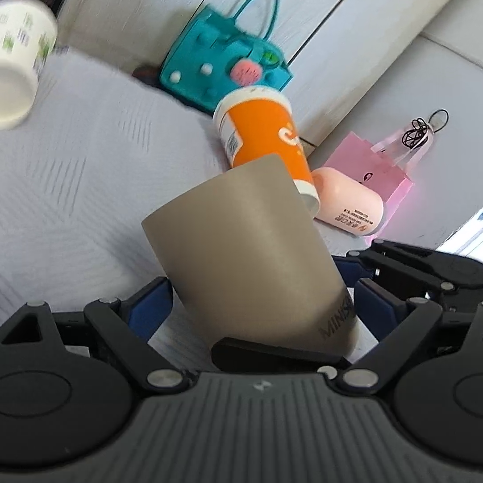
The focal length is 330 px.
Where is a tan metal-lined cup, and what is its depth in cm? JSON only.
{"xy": [239, 247], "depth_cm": 11.8}
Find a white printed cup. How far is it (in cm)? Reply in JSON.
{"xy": [14, 38], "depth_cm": 14.9}
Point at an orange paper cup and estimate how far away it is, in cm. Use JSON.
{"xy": [252, 118], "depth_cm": 30.7}
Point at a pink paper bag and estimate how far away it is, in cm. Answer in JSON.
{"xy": [373, 165], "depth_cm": 98.3}
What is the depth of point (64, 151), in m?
0.199
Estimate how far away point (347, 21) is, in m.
0.938
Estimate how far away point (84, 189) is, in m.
0.191
